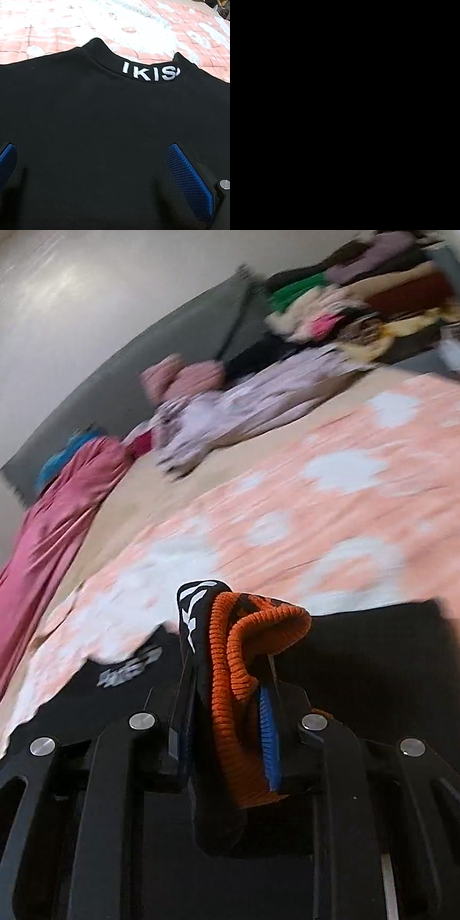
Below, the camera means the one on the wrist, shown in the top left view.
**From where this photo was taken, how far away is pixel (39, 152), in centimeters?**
12.9 cm

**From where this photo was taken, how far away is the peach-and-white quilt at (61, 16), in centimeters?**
27.5 cm

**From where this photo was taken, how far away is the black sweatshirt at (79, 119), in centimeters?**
15.5 cm

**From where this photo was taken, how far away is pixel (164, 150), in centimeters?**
17.0 cm

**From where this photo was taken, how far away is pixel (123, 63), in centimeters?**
21.4 cm

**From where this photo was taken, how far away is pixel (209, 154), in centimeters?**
18.2 cm

